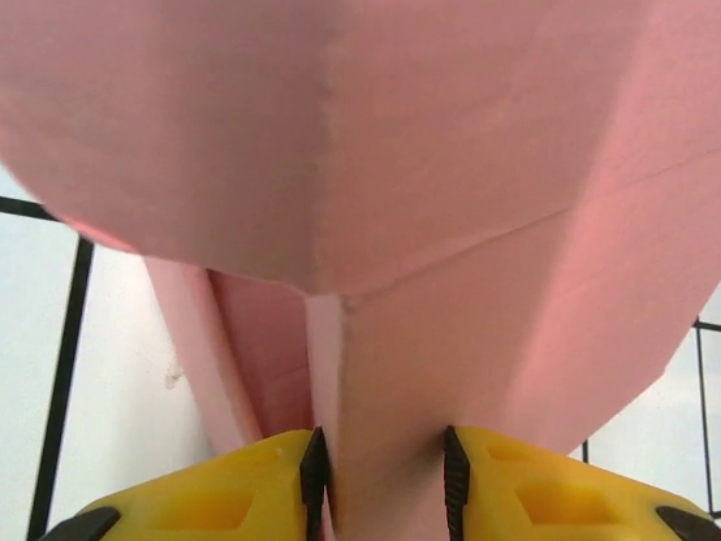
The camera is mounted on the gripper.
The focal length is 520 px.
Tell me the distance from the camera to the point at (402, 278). Around 7.4cm.
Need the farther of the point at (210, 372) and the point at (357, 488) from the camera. The point at (210, 372).
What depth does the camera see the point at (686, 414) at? Around 26.3cm.
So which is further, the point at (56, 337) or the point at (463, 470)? The point at (56, 337).
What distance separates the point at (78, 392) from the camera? Around 12.9cm.
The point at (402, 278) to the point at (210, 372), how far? Around 8.2cm.
